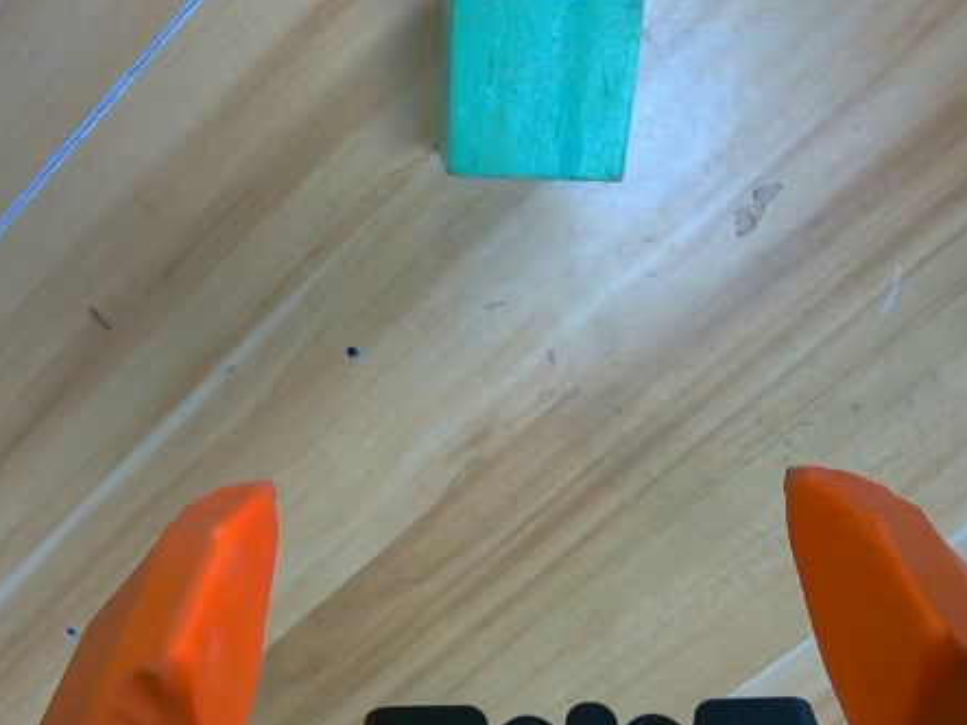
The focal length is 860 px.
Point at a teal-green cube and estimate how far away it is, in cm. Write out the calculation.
Location: (542, 53)
Opposite edges: (447, 75), (635, 83)
Apparent size = √((635 − 447)² + (83 − 75)²) = 188 px
Real size ≈ 4.1 cm
Distance = focal length × real size ÷ apparent size = 860 × 4.1 ÷ 188 = 18.8 cm
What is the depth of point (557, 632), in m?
0.305
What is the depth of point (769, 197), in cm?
24.3
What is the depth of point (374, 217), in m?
0.235
